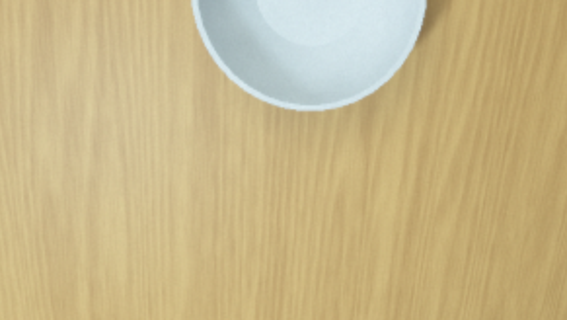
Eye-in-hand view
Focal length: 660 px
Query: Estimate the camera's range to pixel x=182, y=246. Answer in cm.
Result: 43.6 centimetres
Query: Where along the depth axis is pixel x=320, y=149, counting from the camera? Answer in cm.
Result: 40.6 centimetres
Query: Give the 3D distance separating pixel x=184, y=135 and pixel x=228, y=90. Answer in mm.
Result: 40 millimetres
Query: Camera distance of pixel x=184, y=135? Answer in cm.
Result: 40.9 centimetres
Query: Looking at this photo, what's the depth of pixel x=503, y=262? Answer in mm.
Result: 423 millimetres
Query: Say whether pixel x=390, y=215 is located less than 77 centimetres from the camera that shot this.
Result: yes
